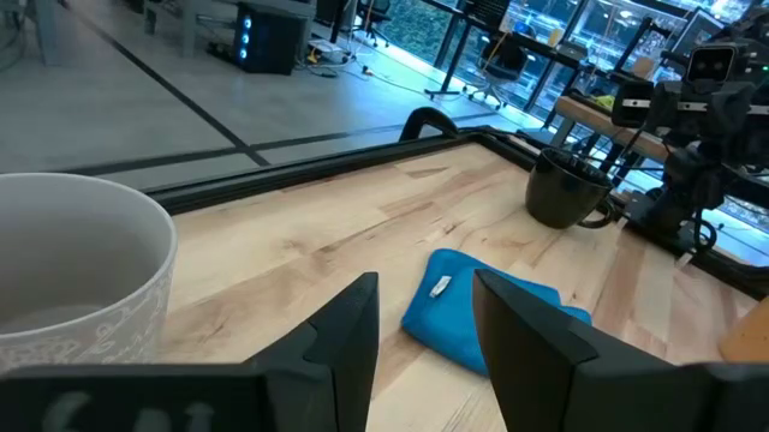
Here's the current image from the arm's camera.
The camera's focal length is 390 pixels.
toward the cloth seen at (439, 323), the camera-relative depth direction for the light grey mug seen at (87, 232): farther
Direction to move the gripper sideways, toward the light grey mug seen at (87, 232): left.
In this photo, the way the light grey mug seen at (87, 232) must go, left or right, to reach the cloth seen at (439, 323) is right.
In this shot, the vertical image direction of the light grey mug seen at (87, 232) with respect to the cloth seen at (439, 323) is up.
